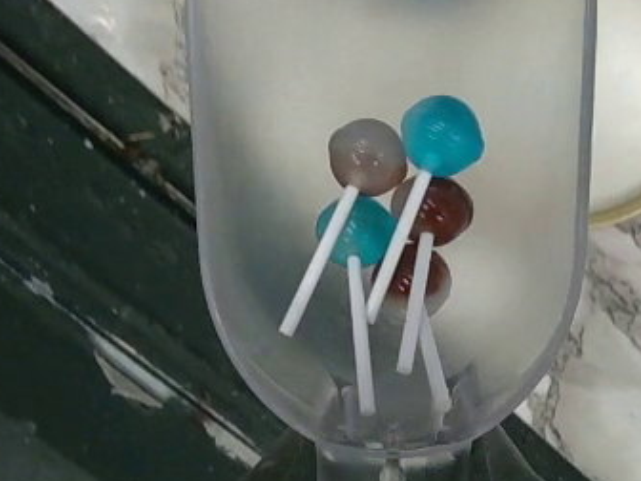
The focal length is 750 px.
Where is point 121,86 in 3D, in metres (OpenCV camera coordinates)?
(-0.068, -0.053, 0.283)

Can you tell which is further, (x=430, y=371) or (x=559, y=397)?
(x=559, y=397)

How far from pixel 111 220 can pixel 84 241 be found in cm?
1.5

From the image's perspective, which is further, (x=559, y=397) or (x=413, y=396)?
(x=559, y=397)

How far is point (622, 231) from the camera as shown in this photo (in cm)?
26.0

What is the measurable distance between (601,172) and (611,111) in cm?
2.1

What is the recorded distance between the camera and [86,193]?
11.73 inches

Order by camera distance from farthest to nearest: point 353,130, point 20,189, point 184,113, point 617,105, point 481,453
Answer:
point 20,189, point 184,113, point 617,105, point 353,130, point 481,453

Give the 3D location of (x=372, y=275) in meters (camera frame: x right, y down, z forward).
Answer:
(0.009, 0.006, 0.126)

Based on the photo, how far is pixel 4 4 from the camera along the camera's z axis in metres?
0.282

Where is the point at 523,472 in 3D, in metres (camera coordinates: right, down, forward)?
(0.029, 0.033, 0.102)

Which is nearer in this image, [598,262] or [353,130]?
[353,130]

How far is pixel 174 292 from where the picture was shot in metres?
0.304

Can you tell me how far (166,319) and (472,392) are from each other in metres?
0.212

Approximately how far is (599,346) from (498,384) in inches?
7.15

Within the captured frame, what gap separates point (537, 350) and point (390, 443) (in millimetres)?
27

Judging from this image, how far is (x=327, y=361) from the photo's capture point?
11.9 cm

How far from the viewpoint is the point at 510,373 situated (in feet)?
0.371

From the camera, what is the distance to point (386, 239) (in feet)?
0.424

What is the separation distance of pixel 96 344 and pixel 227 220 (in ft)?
0.692

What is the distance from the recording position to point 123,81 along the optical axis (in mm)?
282

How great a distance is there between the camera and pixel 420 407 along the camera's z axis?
114 millimetres

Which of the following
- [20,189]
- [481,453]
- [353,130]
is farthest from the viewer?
[20,189]
